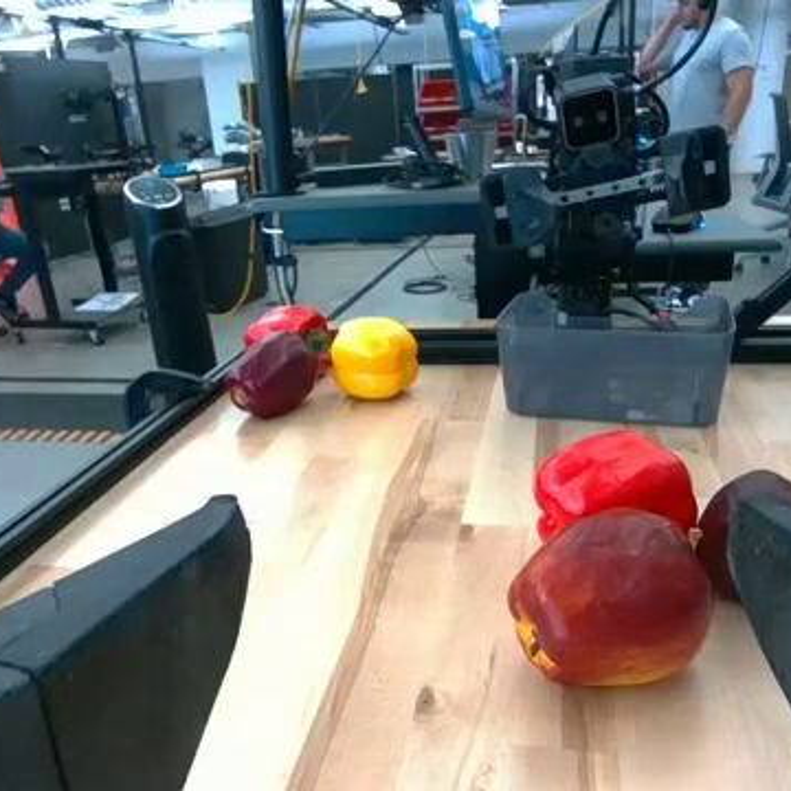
- Grasp planning: width of the dark maroon pepper @ [275, 372], in mm?
- 84 millimeters.
- Which is further into the scene, the red pepper @ [616, 471] or the dark maroon pepper @ [275, 372]?
- The dark maroon pepper.
- what is distance between the red pepper @ [616, 471] and the dark maroon pepper @ [275, 372]
Measure in mm.
- 364 millimeters.
